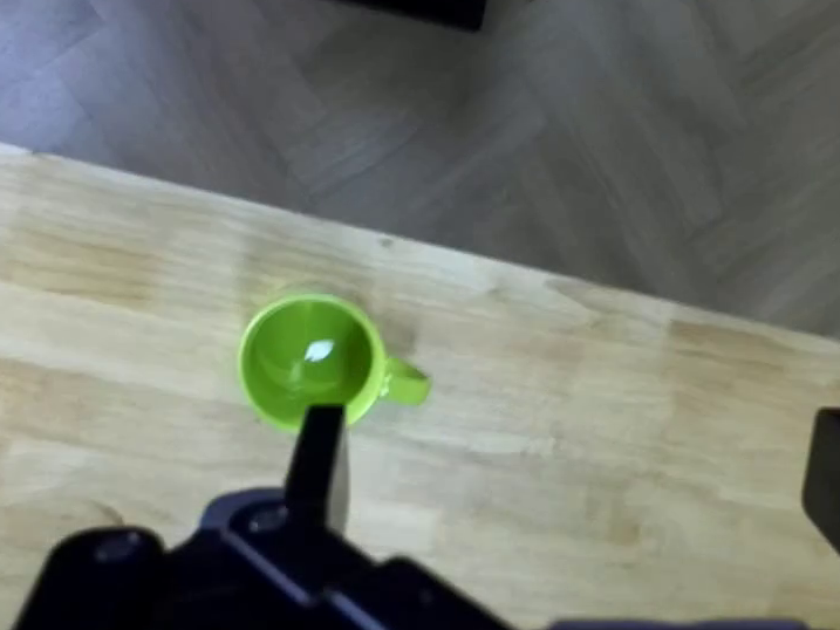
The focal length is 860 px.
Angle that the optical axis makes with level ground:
78°
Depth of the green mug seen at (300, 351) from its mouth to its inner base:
8.8 cm
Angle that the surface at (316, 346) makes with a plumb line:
86°
